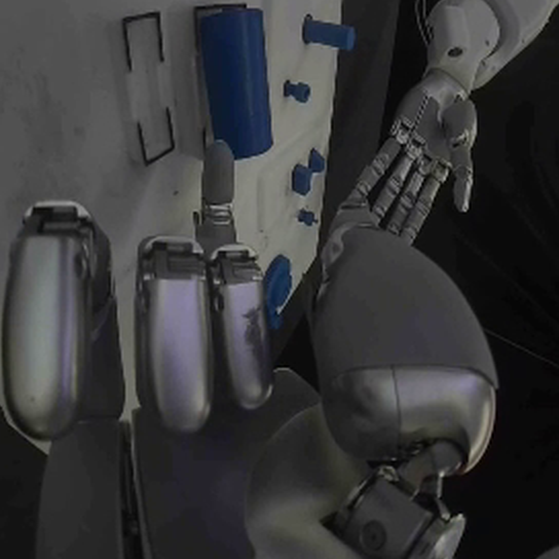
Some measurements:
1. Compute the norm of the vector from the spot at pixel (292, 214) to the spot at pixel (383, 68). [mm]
395
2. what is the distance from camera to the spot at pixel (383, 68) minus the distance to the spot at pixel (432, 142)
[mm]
204
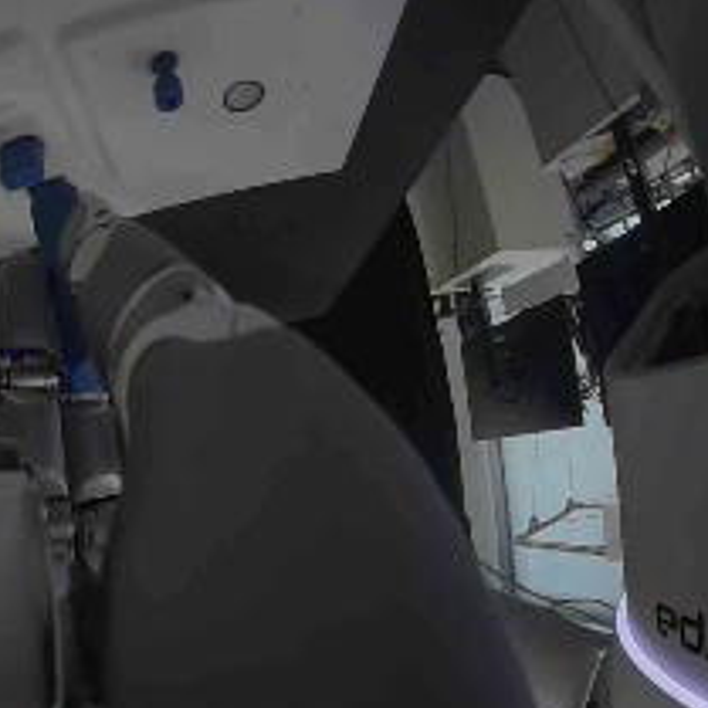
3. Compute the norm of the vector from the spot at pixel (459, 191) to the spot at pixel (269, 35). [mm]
1551
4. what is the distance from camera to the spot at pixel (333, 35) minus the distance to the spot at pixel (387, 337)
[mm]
-1367
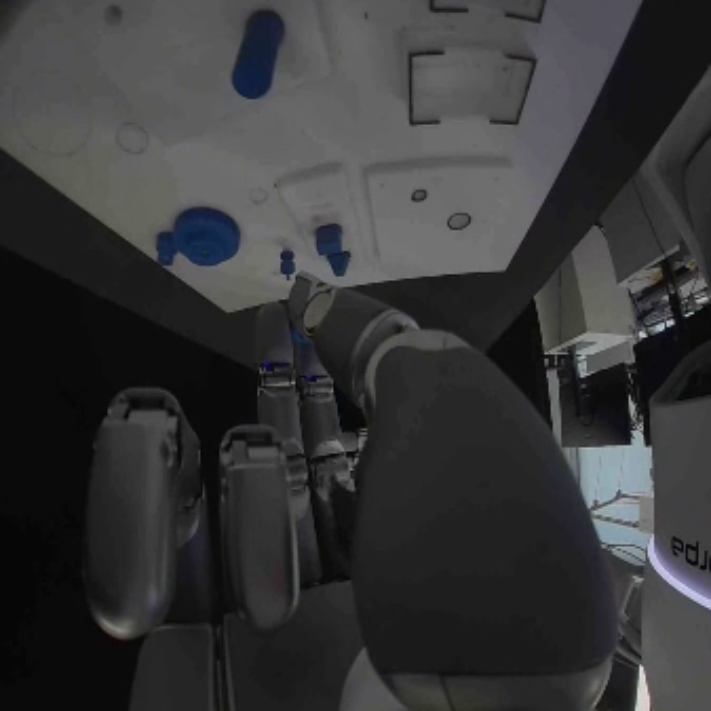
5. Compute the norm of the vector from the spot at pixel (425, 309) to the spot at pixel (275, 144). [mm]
318
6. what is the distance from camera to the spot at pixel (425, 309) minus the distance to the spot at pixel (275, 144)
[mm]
267
